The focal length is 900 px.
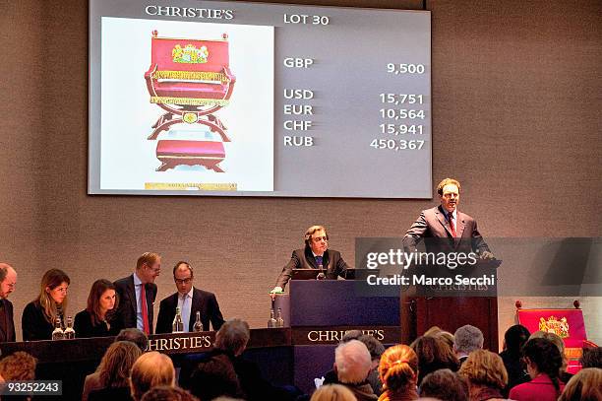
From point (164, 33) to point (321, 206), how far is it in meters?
2.27

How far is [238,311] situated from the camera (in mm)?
8742

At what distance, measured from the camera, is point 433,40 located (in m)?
9.26

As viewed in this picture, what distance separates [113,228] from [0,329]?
2621 millimetres

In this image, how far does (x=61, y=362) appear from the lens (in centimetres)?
555

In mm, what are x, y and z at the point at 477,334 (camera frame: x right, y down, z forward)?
(980, 742, 4980)

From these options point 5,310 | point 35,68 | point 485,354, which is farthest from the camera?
point 35,68

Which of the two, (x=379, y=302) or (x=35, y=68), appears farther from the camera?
(x=35, y=68)

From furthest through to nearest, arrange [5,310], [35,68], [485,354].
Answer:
[35,68], [5,310], [485,354]

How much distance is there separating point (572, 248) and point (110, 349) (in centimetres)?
663

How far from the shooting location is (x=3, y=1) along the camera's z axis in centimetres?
820

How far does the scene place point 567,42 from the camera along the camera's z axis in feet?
31.6

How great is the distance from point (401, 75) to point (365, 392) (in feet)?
17.8

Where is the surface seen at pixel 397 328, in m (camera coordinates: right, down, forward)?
(0.75, 0.99, 6.94)

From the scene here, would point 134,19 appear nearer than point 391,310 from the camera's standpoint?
No

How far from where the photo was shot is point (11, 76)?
824 cm

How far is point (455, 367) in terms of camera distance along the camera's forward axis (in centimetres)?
446

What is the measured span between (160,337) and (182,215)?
102 inches

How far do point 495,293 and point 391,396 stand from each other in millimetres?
2430

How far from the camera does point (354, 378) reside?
414 centimetres

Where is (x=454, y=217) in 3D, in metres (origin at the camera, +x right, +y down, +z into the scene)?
(1.11, 0.12, 6.48)

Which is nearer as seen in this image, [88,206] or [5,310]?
[5,310]

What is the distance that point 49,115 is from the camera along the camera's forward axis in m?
8.40
